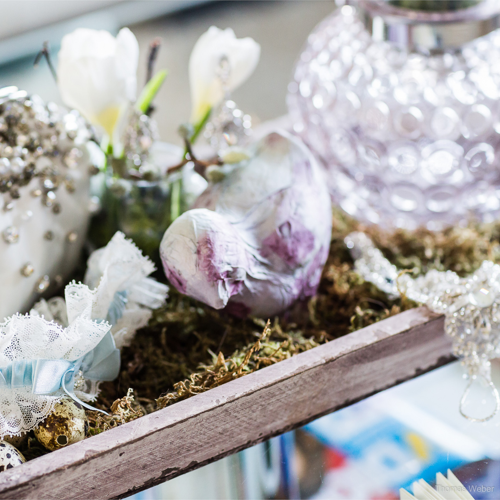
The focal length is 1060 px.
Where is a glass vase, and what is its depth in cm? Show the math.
Location: (144, 201)
Edge pixels: (91, 241), (193, 168)
Size in the image = √((193 - 91)² + (241 - 168)²) = 125 px
True size ≈ 7.4 cm
Distance from the camera = focal length × true size / size in the image = 1060 × 7.4 / 125 = 62.8 cm
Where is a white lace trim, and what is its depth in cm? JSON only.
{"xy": [36, 343], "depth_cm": 53.3}
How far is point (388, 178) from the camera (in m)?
0.66
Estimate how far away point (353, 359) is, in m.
0.57
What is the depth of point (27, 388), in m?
0.53
